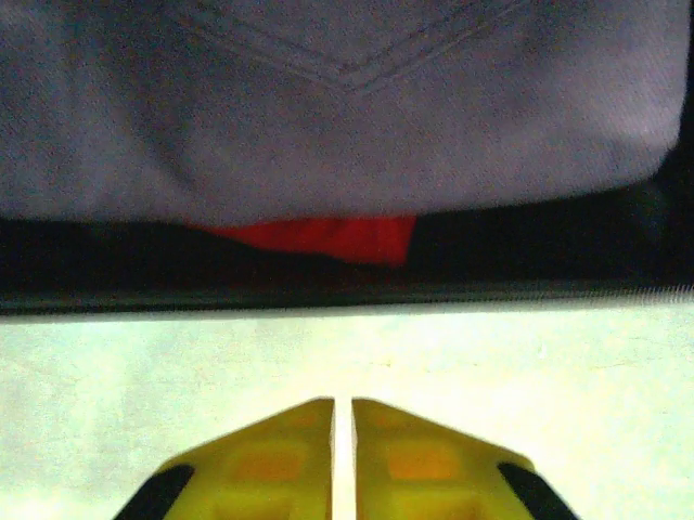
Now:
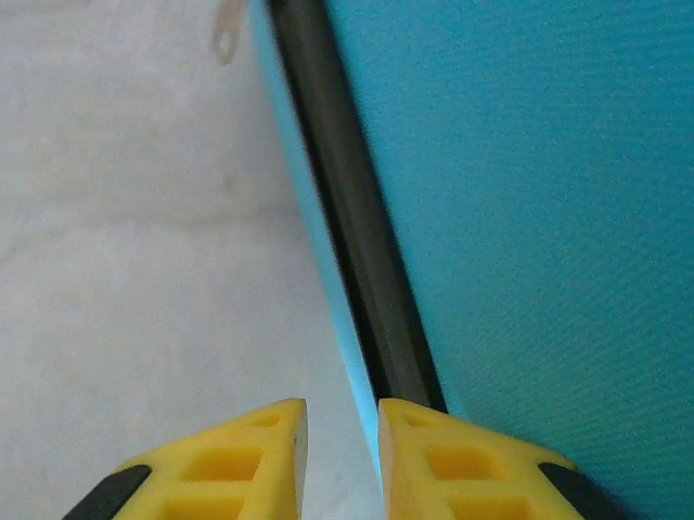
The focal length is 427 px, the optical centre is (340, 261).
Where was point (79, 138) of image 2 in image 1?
out of view
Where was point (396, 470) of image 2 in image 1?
on the gripper
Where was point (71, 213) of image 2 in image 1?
out of view
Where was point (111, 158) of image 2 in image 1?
out of view
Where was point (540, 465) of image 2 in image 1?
on the gripper
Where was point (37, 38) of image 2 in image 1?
out of view
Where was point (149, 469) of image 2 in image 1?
on the gripper
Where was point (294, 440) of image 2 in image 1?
on the gripper
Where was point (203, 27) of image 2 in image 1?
out of view
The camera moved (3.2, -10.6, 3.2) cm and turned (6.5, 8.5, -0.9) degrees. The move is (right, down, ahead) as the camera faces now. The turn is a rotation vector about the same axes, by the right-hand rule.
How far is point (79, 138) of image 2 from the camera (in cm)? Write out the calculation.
Match in image 1: out of view, so can't triangulate
Estimated depth ≈ 19.7 cm
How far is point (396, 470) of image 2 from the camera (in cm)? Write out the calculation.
Match in image 1: it moves with the camera, so can't triangulate
Estimated depth ≈ 7.1 cm
